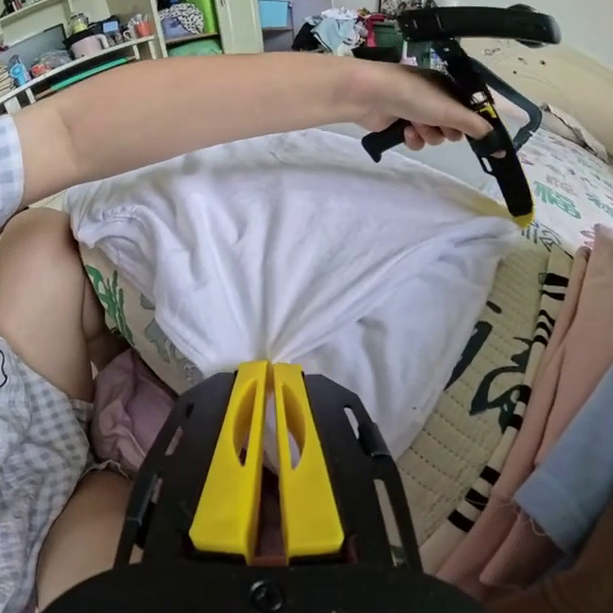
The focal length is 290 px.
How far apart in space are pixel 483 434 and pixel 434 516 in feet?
0.243

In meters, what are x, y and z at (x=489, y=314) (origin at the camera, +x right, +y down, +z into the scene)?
(0.181, 0.001, 0.263)

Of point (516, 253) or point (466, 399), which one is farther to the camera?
point (516, 253)

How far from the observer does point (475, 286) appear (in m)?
0.271

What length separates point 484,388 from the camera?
0.707ft

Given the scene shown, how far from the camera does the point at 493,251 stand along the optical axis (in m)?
0.307

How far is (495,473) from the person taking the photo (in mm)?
172

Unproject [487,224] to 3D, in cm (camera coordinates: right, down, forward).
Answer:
(21.6, -10.6, 31.7)

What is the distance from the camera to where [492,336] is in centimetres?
24.8

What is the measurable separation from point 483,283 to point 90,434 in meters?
0.762

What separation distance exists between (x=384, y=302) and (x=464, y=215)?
171mm

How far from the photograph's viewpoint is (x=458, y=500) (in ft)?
0.550

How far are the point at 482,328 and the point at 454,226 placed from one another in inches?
4.65

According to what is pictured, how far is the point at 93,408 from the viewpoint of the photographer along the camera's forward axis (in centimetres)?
54.2

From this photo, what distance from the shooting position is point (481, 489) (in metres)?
0.167

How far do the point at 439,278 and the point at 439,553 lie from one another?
0.232m

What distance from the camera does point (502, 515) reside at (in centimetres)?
14.5

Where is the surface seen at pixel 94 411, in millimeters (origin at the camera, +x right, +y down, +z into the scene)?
(-502, 230, 540)

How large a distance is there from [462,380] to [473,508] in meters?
0.101
